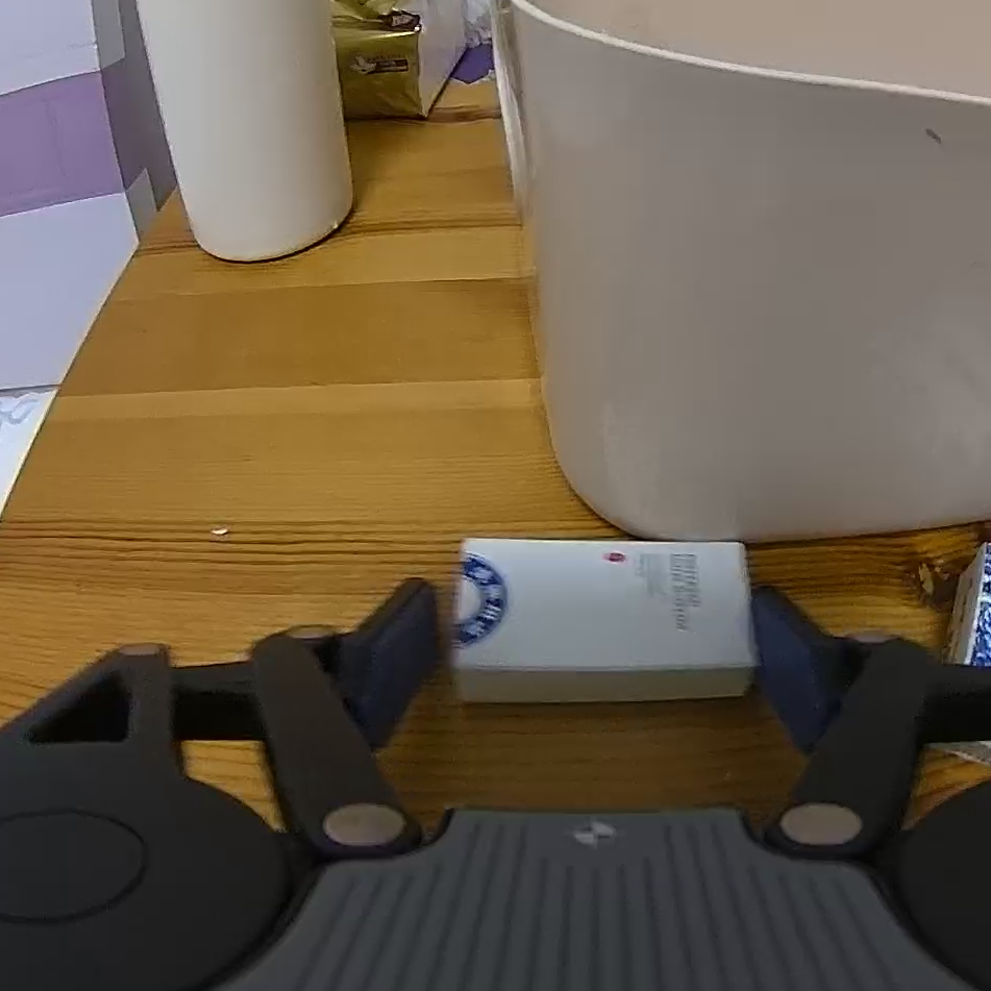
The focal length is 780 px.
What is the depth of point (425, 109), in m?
0.34
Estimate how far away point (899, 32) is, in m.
0.27
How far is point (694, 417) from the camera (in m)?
0.13
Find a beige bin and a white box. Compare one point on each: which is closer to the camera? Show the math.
Beige bin: at (891, 238), depth ~ 10.2 cm
White box: at (554, 618), depth ~ 14.2 cm
Compare the depths: 10.2 < 14.2
Closer to the camera: beige bin
